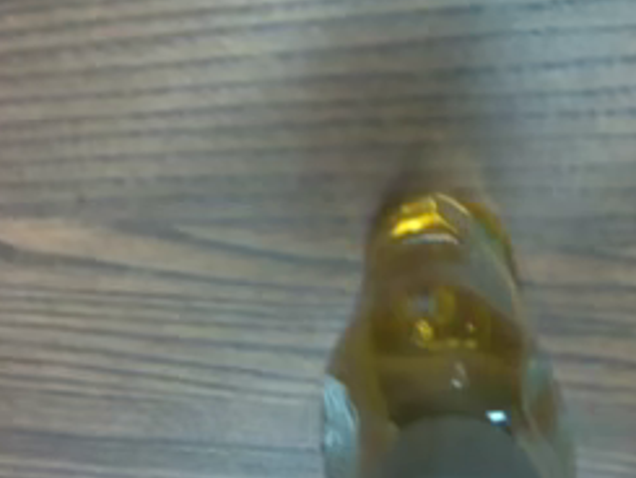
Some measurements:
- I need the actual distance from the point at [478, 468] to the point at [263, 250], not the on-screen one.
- 16.9 cm.
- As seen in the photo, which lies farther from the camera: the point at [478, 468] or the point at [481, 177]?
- The point at [481, 177].
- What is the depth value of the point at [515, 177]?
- 26.1 cm.
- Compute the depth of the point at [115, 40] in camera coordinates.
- 27.0 cm.
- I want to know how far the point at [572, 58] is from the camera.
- 25.1 cm.
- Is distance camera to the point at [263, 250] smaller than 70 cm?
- Yes.
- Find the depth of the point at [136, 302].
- 28.7 cm.
